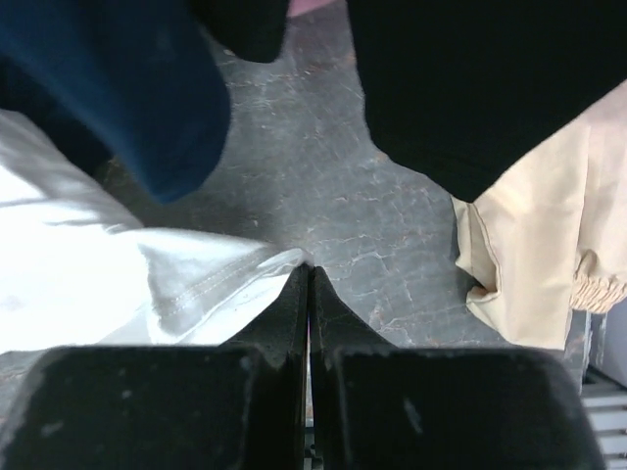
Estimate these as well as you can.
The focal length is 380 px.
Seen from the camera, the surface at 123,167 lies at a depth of 0.354m.
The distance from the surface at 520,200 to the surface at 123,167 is 0.374m.
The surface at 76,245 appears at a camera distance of 0.261m.
